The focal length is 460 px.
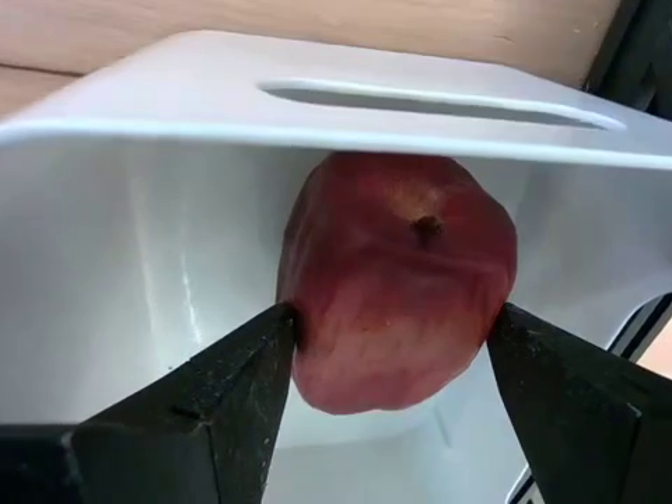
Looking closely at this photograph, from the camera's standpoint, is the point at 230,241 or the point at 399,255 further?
the point at 230,241

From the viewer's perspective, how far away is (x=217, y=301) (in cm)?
15.1

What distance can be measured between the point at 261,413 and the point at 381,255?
0.122 ft

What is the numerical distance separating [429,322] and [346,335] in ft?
0.057

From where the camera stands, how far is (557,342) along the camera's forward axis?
0.081 meters

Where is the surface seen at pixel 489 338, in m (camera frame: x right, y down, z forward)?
(0.035, 0.020, 0.102)

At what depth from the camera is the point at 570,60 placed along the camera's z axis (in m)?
0.116

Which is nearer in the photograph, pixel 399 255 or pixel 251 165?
pixel 399 255

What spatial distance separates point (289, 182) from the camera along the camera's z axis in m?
0.129

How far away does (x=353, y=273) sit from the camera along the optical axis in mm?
91

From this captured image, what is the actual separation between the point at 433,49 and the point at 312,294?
0.064m

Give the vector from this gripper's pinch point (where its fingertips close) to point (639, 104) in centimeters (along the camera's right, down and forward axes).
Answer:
(6.0, -5.6, 0.1)

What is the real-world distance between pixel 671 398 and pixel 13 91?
4.88 inches

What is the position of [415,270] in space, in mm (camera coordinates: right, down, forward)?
(16, 4, 91)

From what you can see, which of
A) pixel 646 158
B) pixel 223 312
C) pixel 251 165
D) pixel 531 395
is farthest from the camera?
pixel 223 312

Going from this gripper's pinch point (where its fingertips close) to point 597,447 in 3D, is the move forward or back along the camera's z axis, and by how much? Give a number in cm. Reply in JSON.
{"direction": "back", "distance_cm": 4.3}

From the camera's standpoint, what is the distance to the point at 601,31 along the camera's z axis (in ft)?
0.371

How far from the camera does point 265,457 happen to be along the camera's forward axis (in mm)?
84

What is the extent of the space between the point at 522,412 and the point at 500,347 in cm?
1.4

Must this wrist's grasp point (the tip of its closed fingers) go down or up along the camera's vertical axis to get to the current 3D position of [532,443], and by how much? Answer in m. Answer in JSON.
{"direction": "down", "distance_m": 0.018}

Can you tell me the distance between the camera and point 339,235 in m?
0.094

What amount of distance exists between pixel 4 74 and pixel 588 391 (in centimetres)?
11.6

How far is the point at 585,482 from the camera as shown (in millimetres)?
69

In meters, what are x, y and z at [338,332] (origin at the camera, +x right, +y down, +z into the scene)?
(0.001, 0.017, 0.094)

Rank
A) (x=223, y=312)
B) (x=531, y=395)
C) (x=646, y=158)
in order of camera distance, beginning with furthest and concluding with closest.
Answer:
(x=223, y=312), (x=531, y=395), (x=646, y=158)

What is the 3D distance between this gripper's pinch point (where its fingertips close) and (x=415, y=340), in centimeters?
1.2

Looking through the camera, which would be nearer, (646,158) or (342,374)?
(646,158)
